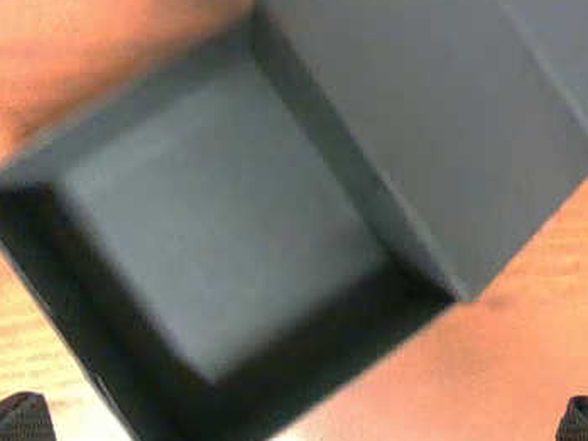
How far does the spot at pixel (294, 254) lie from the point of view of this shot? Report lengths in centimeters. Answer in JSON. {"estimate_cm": 36.3}
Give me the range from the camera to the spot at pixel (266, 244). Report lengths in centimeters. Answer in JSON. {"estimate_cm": 36.2}
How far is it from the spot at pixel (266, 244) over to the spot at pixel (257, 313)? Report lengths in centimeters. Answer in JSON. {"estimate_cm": 4.6}
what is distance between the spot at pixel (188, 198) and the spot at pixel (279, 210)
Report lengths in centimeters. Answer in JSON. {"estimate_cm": 6.0}
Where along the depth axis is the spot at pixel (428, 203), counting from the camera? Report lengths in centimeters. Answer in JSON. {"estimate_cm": 28.1}
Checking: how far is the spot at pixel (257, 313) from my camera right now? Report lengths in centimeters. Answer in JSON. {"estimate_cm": 35.9}
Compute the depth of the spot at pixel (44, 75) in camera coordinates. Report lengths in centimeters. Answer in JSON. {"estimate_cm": 35.8}
